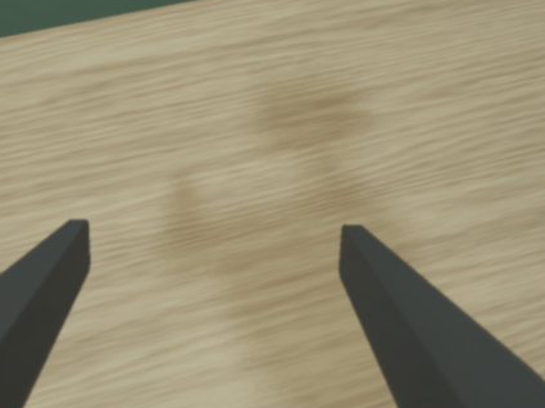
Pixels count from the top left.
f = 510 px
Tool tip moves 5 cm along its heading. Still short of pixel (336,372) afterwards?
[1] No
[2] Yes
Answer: [2]
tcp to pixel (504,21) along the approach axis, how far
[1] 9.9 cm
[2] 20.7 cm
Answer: [2]
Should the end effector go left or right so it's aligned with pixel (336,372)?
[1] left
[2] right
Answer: [2]
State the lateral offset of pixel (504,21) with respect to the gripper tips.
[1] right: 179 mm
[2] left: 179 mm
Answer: [1]
